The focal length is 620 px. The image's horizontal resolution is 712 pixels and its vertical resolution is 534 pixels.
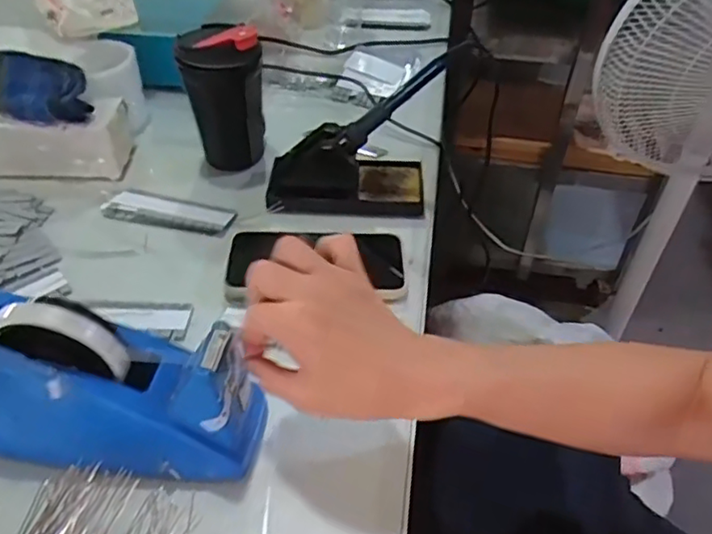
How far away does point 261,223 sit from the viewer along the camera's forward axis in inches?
24.01

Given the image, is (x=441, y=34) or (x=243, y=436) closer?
(x=243, y=436)

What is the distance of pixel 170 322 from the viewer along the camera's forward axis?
1.703ft

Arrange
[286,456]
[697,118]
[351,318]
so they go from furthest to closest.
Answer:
[697,118] > [286,456] > [351,318]

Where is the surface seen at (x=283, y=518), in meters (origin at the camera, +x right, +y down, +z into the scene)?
(-0.047, 0.164, 0.401)

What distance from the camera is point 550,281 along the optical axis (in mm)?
1625

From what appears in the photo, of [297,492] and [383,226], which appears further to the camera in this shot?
[383,226]

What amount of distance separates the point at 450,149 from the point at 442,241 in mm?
230

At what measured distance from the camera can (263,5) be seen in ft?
2.74

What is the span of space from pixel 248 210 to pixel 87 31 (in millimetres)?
309

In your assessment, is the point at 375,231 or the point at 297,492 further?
the point at 375,231

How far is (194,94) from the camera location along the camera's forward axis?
61.3 cm

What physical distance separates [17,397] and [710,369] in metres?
0.43

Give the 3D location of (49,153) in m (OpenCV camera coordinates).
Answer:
(-0.318, -0.118, 0.640)

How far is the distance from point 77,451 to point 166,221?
265 mm

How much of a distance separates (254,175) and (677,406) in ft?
1.56

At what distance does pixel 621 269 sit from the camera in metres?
1.52

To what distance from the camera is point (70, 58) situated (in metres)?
0.68

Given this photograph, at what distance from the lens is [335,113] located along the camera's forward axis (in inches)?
30.92

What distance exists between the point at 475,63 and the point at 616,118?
0.47 metres

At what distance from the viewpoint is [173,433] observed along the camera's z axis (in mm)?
394

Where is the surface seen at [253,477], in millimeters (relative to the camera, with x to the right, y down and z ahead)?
(-70, 143, 417)

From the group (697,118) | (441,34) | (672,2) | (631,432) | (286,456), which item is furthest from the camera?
(441,34)
